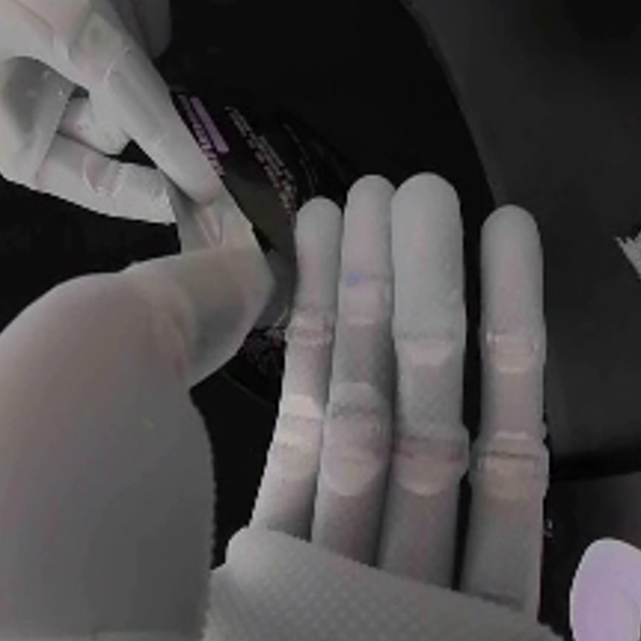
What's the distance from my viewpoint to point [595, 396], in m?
0.213 m
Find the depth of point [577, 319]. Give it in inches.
8.6 in
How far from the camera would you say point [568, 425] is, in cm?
24.1 cm
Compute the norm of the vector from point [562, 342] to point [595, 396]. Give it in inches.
1.3 in
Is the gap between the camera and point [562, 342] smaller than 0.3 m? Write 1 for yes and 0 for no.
1
